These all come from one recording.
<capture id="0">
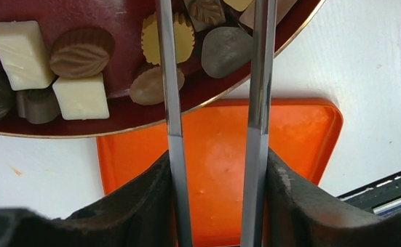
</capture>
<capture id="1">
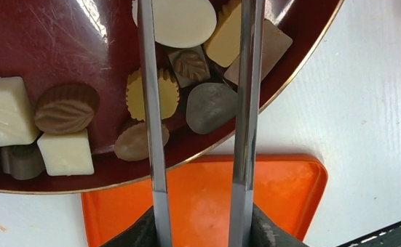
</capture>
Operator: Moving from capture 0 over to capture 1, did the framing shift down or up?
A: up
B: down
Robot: A
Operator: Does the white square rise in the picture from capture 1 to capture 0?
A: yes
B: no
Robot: A
